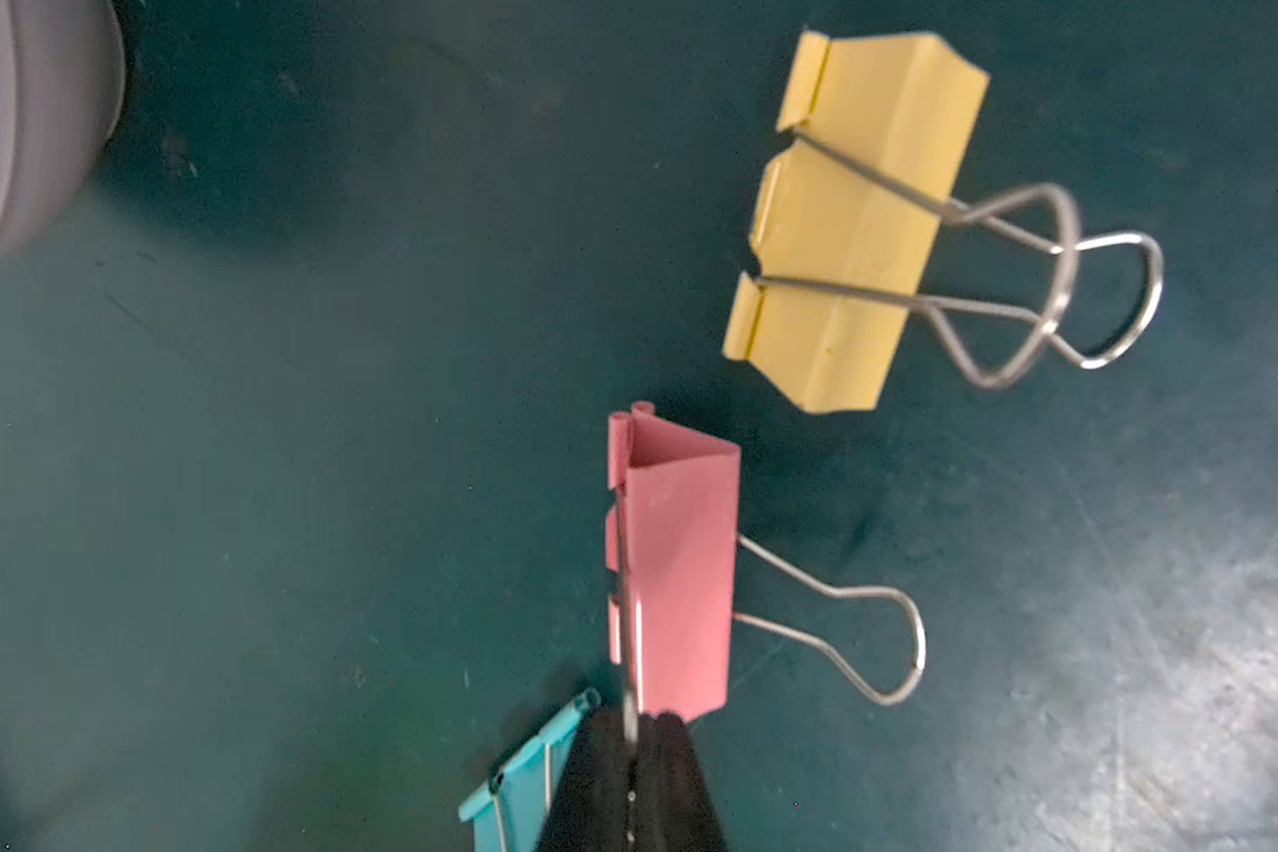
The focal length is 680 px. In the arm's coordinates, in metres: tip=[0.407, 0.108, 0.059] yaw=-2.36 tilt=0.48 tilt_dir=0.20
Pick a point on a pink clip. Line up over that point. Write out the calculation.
Pink clip: pixel (676, 571)
Spot straight below the gripper: (685, 636)
Offset right in the picture ≈ -0.001 m
Offset up in the picture ≈ 0.011 m
Picture right, in the arm's axes = (cos(yaw), sin(yaw)) = (cos(-2.36), sin(-2.36)) = (-0.710, -0.704)
Picture up, in the arm's axes = (-sin(yaw), cos(yaw)) = (0.704, -0.710)
Move = offset right * picture right + offset up * picture up = -0.001 * (-0.710, -0.704) + 0.011 * (0.704, -0.710) = (0.008, -0.007) m
Goal = tip + move = (0.407, 0.108) + (0.008, -0.007) = (0.415, 0.101) m
Distance to move = sqrt(0.008^2 + (-0.007)^2) = 0.011 m
Lined up before the move (within 0.02 m)? 0.011 < 0.02, so yes
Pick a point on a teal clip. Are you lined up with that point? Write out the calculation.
Teal clip: pixel (519, 815)
Spot straight below the gripper: (685, 636)
Offset right in the picture ≈ -0.040 m
Offset up in the picture ≈ -0.057 m
Picture right, in the arm's axes = (cos(yaw), sin(yaw)) = (cos(-2.36), sin(-2.36)) = (-0.710, -0.704)
Picture up, in the arm's axes = (-sin(yaw), cos(yaw)) = (0.704, -0.710)
Move = offset right * picture right + offset up * picture up = -0.040 * (-0.710, -0.704) + (-0.057) * (0.704, -0.710) = (-0.012, 0.069) m
Goal = tip + move = (0.407, 0.108) + (-0.012, 0.069) = (0.395, 0.177) m
Distance to move = sqrt((-0.012)^2 + 0.069^2) = 0.070 m
Lined up (within 0.02 m)? 0.070 >= 0.02, so no
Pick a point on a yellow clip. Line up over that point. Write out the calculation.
Yellow clip: pixel (854, 218)
Spot straight below the gripper: (685, 636)
Offset right in the picture ≈ 0.024 m
Offset up in the picture ≈ 0.068 m
Picture right, in the arm's axes = (cos(yaw), sin(yaw)) = (cos(-2.36), sin(-2.36)) = (-0.710, -0.704)
Picture up, in the arm's axes = (-sin(yaw), cos(yaw)) = (0.704, -0.710)
Move = offset right * picture right + offset up * picture up = 0.024 * (-0.710, -0.704) + 0.068 * (0.704, -0.710) = (0.031, -0.065) m
Goal = tip + move = (0.407, 0.108) + (0.031, -0.065) = (0.438, 0.043) m
Distance to move = sqrt(0.031^2 + (-0.065)^2) = 0.072 m
Lined up before the move (within 0.02 m)? 0.072 >= 0.02, so no
